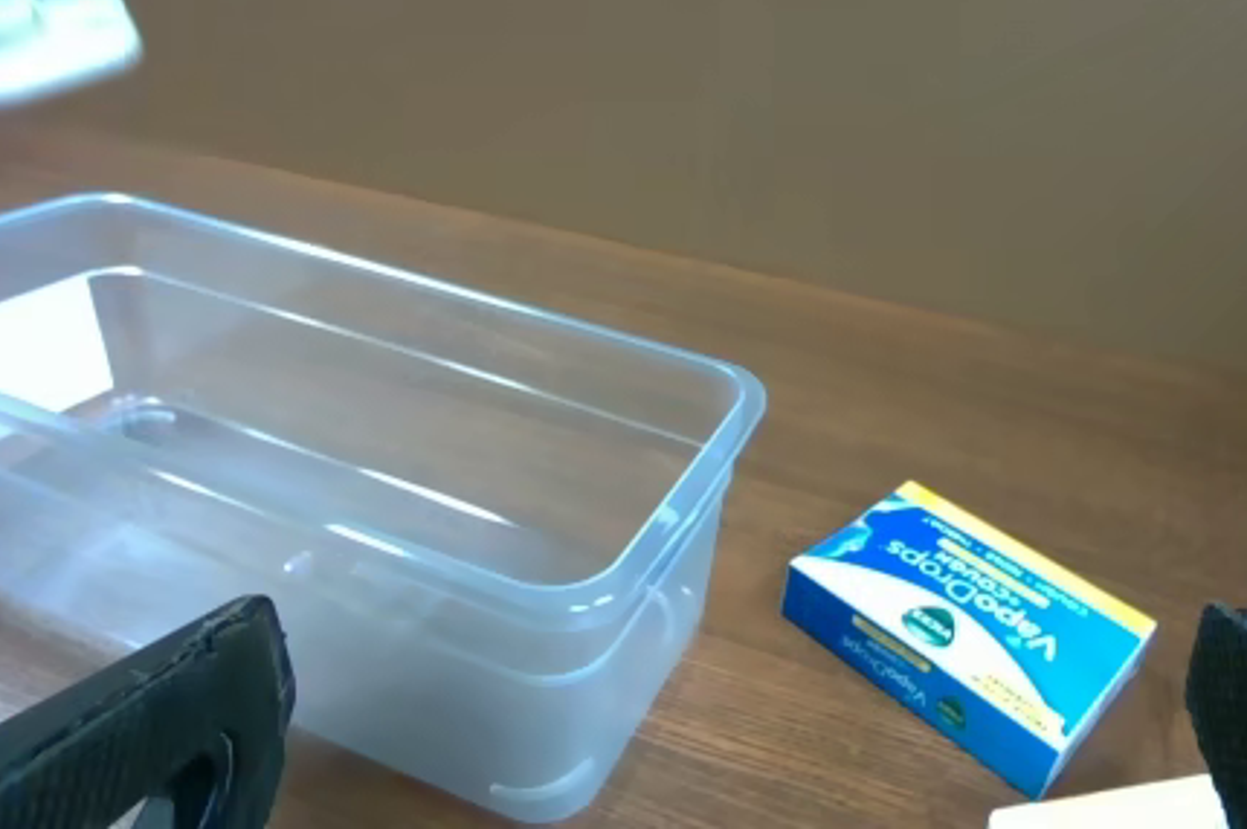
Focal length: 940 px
Hey, how would you shift the container near (198,413) so it ends up where the blue box near (958,615) is? Use the camera's left/right, up/down and forward/back. Answer in inches.
Right: 12.9in, down: 2.4in and back: 3.6in.
Is the blue box near (958,615) too wide to fit in the gripper, which opens to 8in?
Nope.
